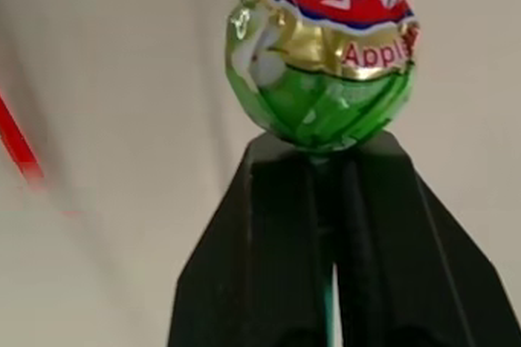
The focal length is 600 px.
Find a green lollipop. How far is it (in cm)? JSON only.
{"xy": [324, 71], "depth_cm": 7.4}
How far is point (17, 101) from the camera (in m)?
0.134
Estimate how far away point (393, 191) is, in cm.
7.5
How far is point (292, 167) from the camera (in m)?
0.080
